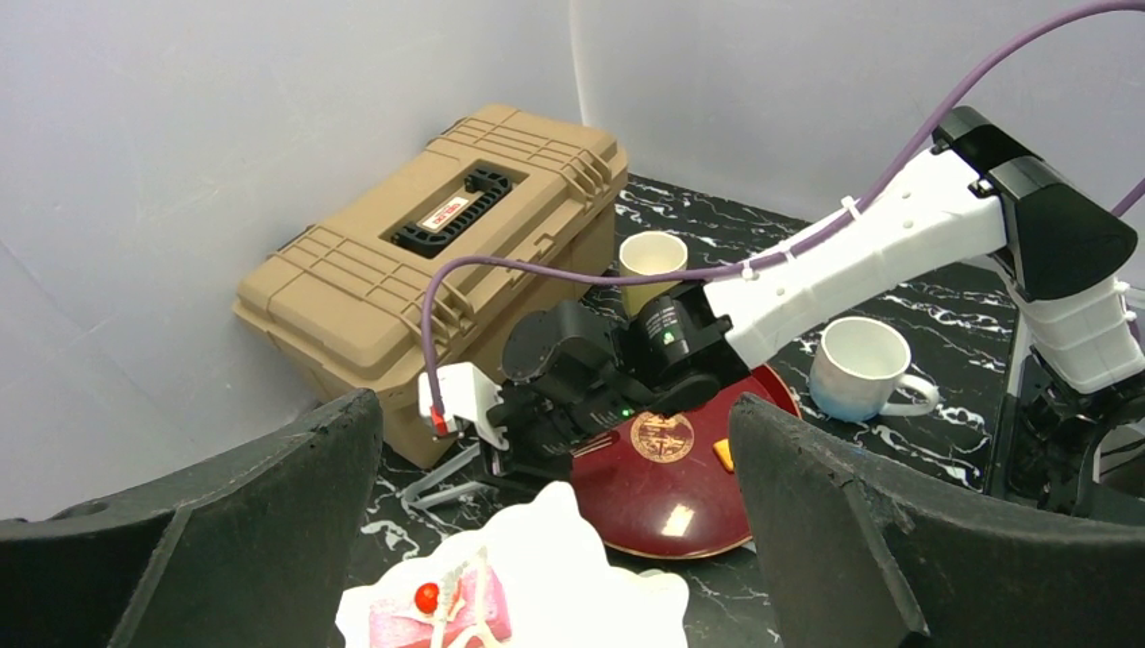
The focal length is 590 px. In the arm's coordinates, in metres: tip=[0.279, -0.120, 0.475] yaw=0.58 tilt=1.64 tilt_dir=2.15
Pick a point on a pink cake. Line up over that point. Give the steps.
Pink cake: at (398, 624)
Spot straight below the gripper: below the picture
Offset right in the picture ≈ -0.099 m
Offset up in the picture ≈ 0.009 m
Picture right, in the arm's axes = (cos(yaw), sin(yaw)) = (cos(0.58), sin(0.58)) = (0.836, 0.548)
Picture up, in the arm's axes = (-sin(yaw), cos(yaw)) = (-0.548, 0.836)
Move = offset right × picture right + offset up × picture up = -0.099 × (0.836, 0.548) + 0.009 × (-0.548, 0.836) = (-0.088, -0.047) m
New position = tip + move = (0.279, -0.120) + (-0.088, -0.047) = (0.191, -0.167) m
Length of the move = √((-0.088)² + (-0.047)²) = 0.100 m
Lined up before the move (within 0.02 m)? 0.100 ≥ 0.02, so no
